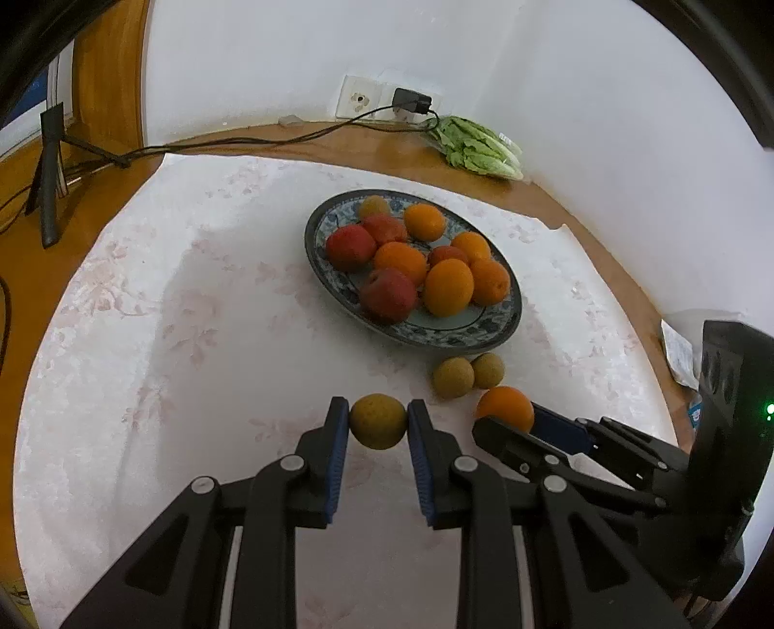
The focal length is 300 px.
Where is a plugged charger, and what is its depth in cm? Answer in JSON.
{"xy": [412, 101], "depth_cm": 41.6}
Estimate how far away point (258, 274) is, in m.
0.183
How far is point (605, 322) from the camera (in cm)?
28.4
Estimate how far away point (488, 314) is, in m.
0.215
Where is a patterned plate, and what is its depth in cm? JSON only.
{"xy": [474, 330], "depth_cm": 19.9}
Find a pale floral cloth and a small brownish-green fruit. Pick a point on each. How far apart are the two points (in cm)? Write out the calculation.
Pale floral cloth: at (194, 343), depth ≈ 14.3 cm
Small brownish-green fruit: at (453, 376), depth ≈ 15.9 cm
Difference in the image plane ≈ 14.4 cm
Depth difference = 15.9 - 14.3 = 1.6 cm
Straight-line distance = √(difference in the image plane² + depth difference²) = √(14.4² + 1.6²) = 14.5 cm
